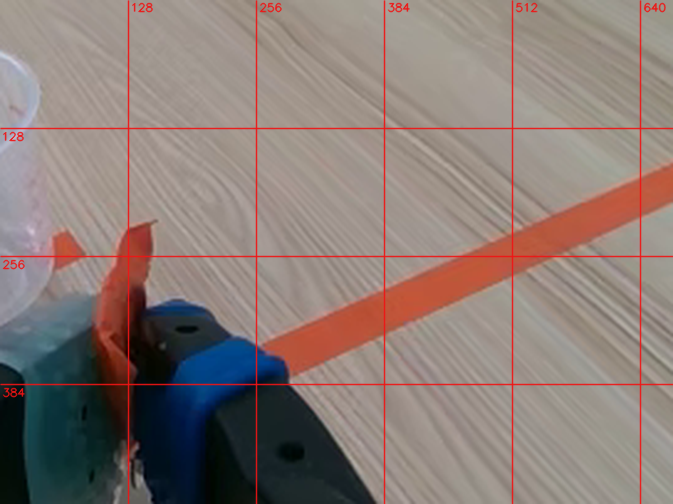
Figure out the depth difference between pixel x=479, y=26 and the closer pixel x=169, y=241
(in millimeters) 125
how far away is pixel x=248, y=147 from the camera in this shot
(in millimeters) 467
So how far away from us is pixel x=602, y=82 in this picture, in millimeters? 503
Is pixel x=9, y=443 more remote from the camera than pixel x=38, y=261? nope
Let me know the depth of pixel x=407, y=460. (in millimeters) 335
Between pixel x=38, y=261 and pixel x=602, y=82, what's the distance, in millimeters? 293
